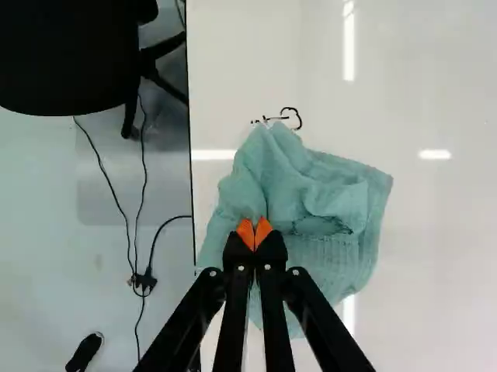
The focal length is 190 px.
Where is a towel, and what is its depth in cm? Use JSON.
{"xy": [311, 194], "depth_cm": 19.9}
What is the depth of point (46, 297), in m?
1.01
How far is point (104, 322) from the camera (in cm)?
101.8
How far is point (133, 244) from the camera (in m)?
1.00
